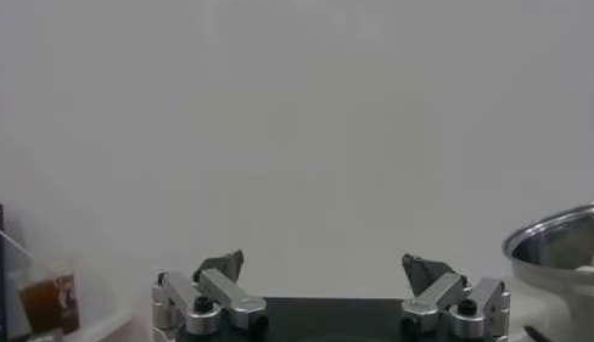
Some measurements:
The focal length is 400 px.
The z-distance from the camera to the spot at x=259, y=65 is 67.9cm.
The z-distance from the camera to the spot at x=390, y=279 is 67.4cm.
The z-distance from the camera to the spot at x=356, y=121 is 66.8cm.
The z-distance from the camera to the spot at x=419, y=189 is 66.3cm.
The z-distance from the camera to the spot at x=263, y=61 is 67.9cm.
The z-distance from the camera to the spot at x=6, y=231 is 73.9cm.
